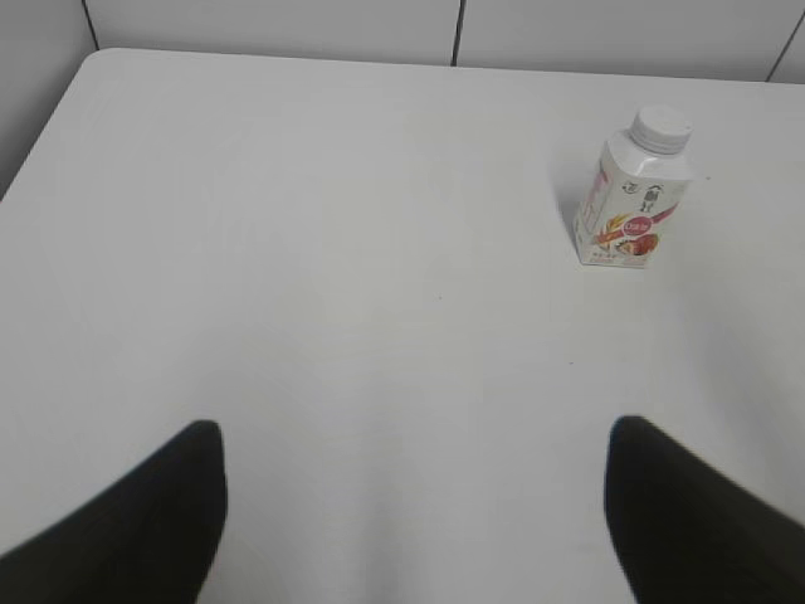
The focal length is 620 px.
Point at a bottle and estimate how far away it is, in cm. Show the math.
Location: (644, 176)
Endpoints: (597, 263), (674, 110)
Apparent span = sqrt((674 - 597)^2 + (263 - 110)^2) = 171 px
Actual span: about 12.6 cm
Distance = focal length * actual span / apparent span = 620 * 12.6 / 171 = 45.7 cm
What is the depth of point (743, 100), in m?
0.70
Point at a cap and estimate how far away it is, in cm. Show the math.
Location: (660, 128)
Endpoints: (635, 117), (686, 142)
Apparent span = sqrt((686 - 635)^2 + (142 - 117)^2) = 57 px
Actual span: about 3.9 cm
Distance = focal length * actual span / apparent span = 620 * 3.9 / 57 = 42.4 cm
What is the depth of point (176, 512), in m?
0.10
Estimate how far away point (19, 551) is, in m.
0.08
